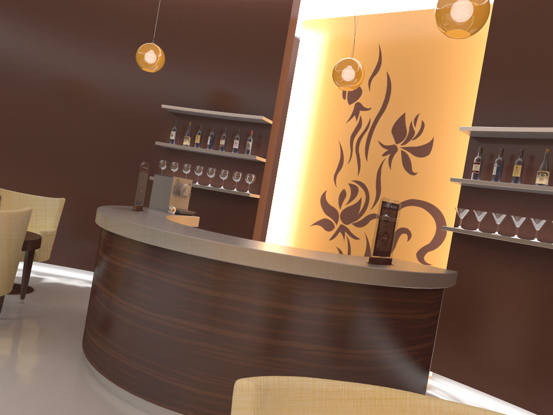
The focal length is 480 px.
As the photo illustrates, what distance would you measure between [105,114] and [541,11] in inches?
191

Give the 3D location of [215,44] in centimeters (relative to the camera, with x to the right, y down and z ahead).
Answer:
(-74, -199, 583)

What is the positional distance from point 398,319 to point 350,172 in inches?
121

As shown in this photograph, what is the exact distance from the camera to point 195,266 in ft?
9.02

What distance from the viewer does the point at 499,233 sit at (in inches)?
159

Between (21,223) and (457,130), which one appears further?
(457,130)

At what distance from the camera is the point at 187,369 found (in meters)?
2.74

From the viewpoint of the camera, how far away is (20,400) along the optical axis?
275 cm

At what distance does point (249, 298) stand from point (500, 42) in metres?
3.26

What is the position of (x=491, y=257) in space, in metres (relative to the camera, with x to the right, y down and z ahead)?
(1.83, 0.42, 4.06)

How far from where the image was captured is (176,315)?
2.78 m

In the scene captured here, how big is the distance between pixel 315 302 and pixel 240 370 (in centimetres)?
57

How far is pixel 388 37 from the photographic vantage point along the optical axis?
565 cm

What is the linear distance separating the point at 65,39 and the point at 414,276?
5.34m

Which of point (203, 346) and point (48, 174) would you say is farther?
point (48, 174)

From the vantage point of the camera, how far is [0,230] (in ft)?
11.0

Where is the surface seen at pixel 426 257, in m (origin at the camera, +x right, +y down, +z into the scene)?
(1.63, 0.54, 5.18)

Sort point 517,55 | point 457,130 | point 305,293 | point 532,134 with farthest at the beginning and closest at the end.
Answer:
point 457,130 → point 517,55 → point 532,134 → point 305,293

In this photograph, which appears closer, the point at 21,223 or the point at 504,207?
the point at 21,223

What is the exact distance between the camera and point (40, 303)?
4.68m

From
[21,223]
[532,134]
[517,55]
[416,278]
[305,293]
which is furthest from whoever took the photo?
[517,55]

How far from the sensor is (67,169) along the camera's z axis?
606cm

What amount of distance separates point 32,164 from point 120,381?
4.09m
